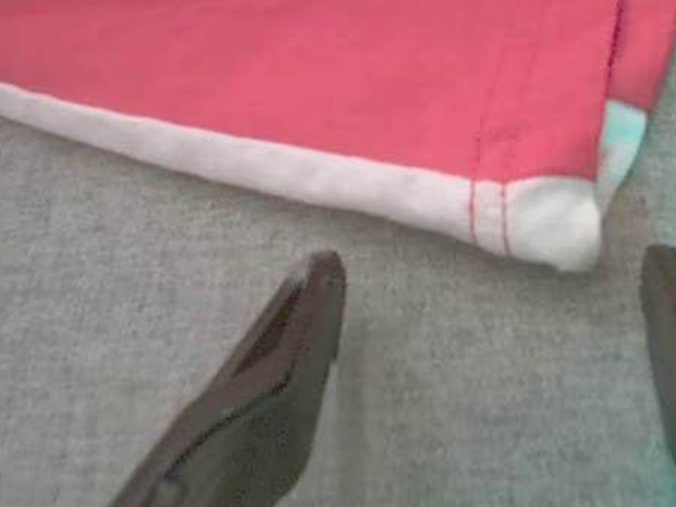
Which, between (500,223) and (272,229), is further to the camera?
(272,229)

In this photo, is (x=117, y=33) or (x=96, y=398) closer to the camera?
(x=96, y=398)

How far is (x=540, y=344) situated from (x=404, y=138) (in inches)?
1.52

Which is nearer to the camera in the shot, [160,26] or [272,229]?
[272,229]

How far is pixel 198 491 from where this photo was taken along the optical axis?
7.6 centimetres

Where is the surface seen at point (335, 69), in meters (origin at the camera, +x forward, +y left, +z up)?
(0.127, 0.000, 0.031)

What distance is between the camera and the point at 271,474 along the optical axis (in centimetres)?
8.4

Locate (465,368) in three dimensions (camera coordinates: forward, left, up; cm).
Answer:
(10.0, -1.7, -1.6)

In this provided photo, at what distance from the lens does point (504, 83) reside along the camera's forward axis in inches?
4.46

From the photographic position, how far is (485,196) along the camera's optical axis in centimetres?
10.3

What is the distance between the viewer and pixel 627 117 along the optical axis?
0.107 metres

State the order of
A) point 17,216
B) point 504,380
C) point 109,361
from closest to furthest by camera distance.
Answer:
point 504,380, point 109,361, point 17,216

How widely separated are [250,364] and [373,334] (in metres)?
0.021

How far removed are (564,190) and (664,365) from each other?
0.092 ft

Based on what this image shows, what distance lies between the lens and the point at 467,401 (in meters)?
0.098

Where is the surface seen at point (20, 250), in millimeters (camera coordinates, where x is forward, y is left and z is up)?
(135, 52, 1)

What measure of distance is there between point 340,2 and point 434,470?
8.4cm

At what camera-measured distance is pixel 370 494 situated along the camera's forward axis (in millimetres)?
97

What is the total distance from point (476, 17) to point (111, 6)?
7.2 centimetres

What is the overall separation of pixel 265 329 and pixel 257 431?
0.016 m

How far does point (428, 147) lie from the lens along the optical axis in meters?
0.112

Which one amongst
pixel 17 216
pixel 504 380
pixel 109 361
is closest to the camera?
pixel 504 380

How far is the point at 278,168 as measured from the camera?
120 millimetres
